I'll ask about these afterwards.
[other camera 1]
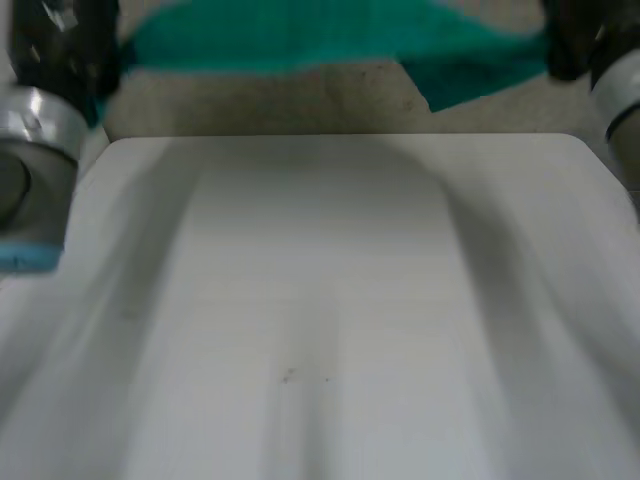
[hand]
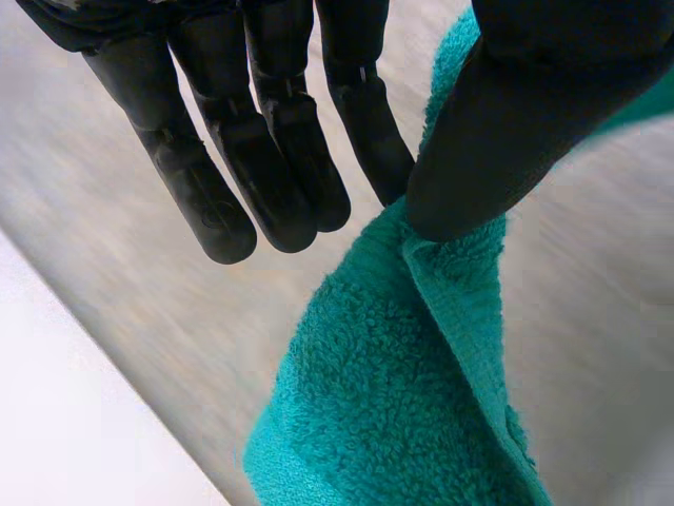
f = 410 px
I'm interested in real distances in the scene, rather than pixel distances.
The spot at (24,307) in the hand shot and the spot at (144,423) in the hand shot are 290 millimeters apart.
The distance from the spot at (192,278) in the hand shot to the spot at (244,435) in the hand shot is 244 millimeters.
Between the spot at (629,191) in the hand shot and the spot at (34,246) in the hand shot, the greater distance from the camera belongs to the spot at (34,246) in the hand shot.
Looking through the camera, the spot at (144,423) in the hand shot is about 606 millimeters away.
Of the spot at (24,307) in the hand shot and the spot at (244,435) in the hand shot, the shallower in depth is the spot at (244,435) in the hand shot.
